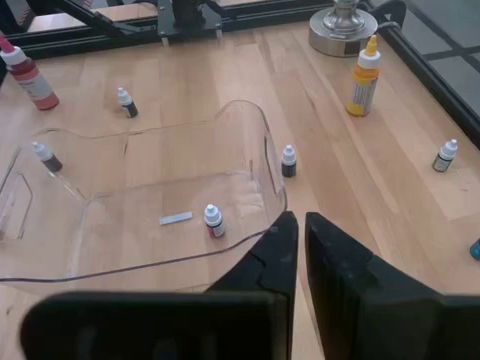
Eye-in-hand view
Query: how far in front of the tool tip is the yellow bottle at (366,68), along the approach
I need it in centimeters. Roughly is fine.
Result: 36 cm.
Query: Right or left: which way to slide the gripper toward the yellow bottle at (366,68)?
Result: From what I can see, right.
